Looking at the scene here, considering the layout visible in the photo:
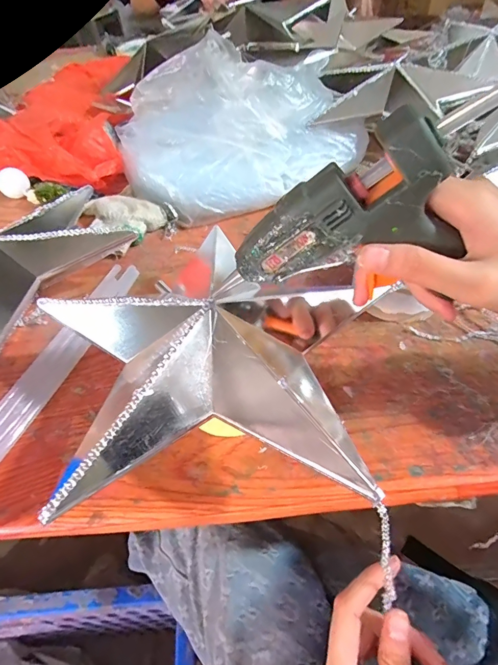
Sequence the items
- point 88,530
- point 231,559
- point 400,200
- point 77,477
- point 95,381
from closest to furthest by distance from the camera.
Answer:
point 400,200, point 77,477, point 88,530, point 95,381, point 231,559

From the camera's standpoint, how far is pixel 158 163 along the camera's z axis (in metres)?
0.489

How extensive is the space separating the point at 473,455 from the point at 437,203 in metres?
0.183

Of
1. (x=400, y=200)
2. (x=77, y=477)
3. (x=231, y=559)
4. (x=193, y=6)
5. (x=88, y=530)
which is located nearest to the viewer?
(x=400, y=200)

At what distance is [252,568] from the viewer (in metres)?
0.376

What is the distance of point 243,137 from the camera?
1.602ft

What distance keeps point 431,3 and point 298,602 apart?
2.612m

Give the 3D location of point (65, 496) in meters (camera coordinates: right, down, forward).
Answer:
(-0.091, 0.081, 0.198)

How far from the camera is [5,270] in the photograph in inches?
16.72

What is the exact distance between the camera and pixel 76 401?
1.099ft

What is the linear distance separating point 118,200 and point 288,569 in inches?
17.85

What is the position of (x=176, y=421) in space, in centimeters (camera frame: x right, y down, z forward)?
(-4.1, 5.0, 22.5)

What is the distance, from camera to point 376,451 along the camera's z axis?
0.283 m

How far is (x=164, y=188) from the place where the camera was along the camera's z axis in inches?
18.70

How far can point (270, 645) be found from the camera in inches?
13.32

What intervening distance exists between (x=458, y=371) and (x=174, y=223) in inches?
13.84

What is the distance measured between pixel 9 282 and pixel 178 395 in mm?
307

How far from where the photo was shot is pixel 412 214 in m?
0.188

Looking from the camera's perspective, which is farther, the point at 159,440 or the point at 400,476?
the point at 400,476

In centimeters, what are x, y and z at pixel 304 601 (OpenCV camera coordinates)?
(5.1, 24.7, 36.5)

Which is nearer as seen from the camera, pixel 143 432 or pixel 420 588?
pixel 143 432

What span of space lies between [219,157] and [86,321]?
295mm

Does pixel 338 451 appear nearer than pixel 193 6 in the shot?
Yes
